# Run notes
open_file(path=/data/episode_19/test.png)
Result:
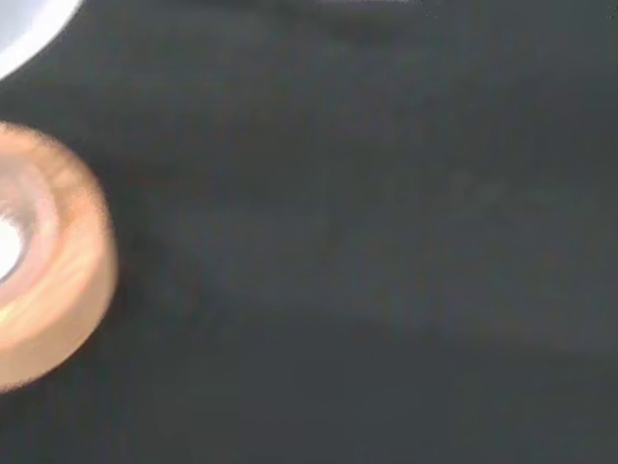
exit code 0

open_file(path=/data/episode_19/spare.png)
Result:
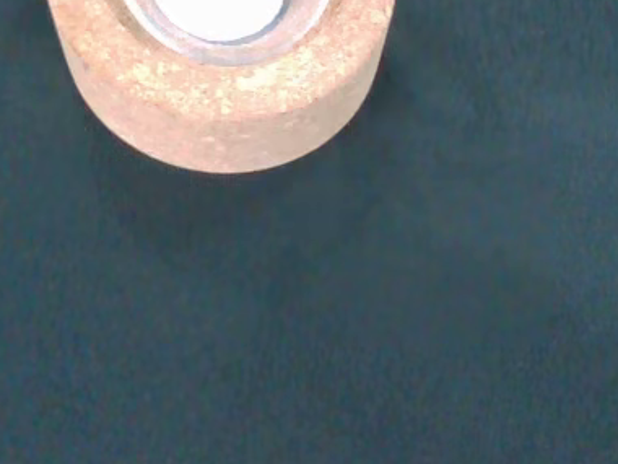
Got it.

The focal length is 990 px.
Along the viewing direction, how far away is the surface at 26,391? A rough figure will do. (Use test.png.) 31 centimetres.
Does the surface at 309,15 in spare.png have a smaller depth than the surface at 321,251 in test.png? Yep.
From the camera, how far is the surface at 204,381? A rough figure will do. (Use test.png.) 31 centimetres.
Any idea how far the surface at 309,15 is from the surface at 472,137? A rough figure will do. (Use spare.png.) 5 centimetres.
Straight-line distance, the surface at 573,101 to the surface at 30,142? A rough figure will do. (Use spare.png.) 14 centimetres.
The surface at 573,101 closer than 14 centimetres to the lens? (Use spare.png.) Nope.
